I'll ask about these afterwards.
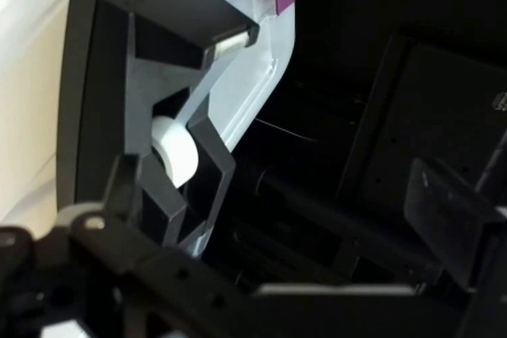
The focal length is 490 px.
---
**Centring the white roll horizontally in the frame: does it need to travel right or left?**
right

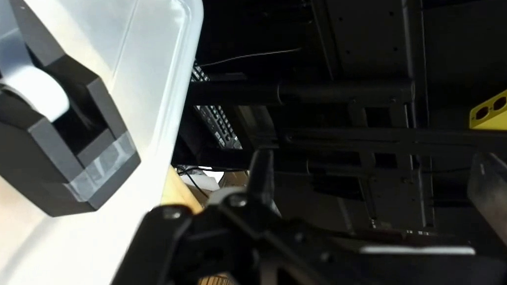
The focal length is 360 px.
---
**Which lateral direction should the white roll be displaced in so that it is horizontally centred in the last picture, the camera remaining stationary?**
right

